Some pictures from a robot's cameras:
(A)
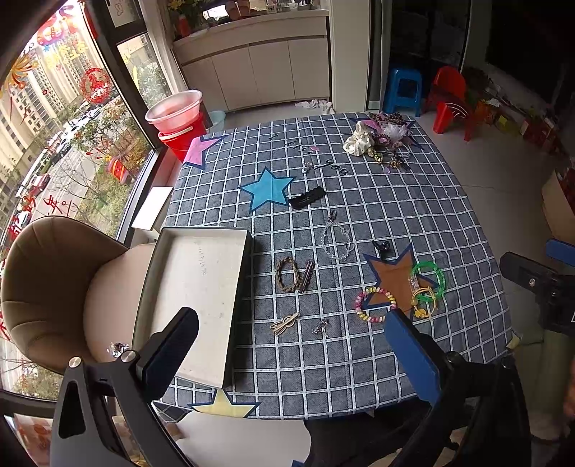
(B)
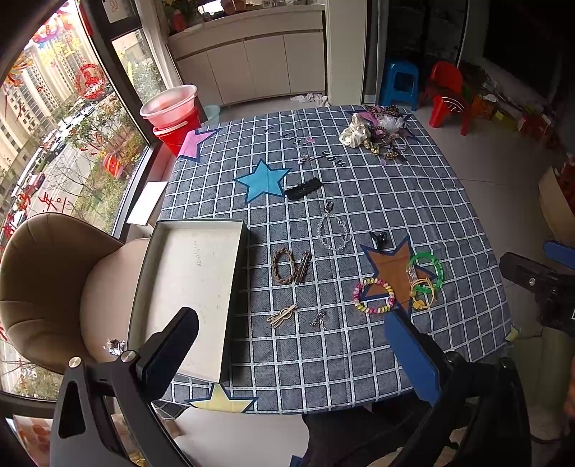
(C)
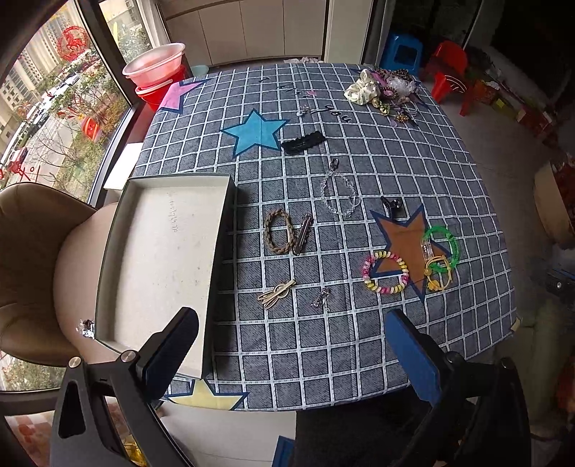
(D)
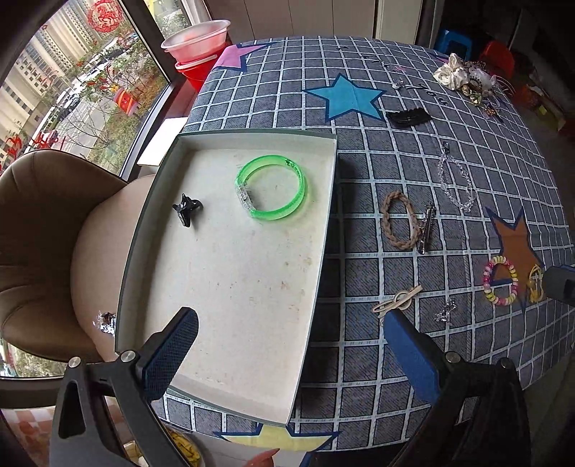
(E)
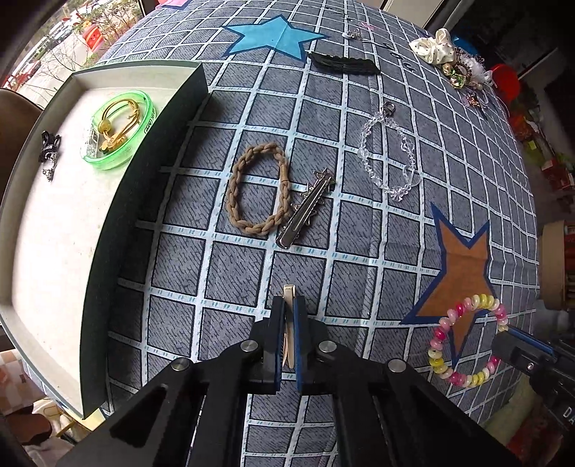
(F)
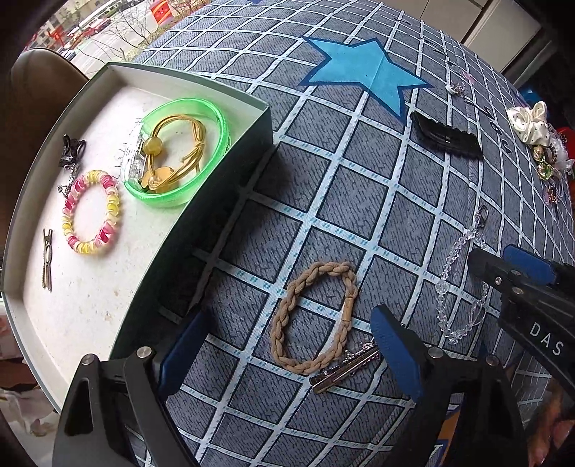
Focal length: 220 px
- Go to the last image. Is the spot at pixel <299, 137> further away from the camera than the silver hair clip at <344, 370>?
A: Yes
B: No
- A: Yes
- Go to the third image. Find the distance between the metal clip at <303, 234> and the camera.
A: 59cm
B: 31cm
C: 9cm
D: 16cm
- B: 31cm
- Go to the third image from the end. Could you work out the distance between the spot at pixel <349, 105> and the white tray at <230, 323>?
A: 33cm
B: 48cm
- A: 33cm
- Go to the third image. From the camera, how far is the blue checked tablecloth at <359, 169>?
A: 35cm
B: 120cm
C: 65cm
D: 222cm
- A: 35cm
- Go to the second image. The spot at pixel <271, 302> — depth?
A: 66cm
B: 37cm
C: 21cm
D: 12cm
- B: 37cm
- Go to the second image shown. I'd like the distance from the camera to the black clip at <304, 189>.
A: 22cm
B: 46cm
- B: 46cm
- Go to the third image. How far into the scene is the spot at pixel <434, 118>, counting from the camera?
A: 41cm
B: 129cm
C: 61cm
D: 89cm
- A: 41cm
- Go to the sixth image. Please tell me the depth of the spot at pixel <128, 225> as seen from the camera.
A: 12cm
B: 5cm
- A: 12cm
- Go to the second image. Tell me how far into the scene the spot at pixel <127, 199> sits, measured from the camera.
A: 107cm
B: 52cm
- A: 107cm
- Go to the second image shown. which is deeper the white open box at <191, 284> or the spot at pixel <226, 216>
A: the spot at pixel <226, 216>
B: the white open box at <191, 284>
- A: the spot at pixel <226, 216>
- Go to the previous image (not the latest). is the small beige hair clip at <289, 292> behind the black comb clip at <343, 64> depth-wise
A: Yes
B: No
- B: No
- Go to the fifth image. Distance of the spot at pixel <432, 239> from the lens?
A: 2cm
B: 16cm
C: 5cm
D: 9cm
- B: 16cm
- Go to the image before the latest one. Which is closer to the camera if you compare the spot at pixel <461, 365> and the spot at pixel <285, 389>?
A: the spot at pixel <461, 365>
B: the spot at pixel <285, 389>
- B: the spot at pixel <285, 389>
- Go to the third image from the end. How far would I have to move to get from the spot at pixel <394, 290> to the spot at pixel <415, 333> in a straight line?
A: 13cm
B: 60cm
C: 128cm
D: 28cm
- A: 13cm
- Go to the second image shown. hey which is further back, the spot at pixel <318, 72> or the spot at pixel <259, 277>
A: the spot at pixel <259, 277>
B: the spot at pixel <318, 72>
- B: the spot at pixel <318, 72>
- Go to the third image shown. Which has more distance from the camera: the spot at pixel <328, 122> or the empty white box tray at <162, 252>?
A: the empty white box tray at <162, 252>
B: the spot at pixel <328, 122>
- B: the spot at pixel <328, 122>
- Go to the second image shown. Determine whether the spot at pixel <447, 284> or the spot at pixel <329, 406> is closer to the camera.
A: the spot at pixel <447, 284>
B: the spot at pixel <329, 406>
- B: the spot at pixel <329, 406>
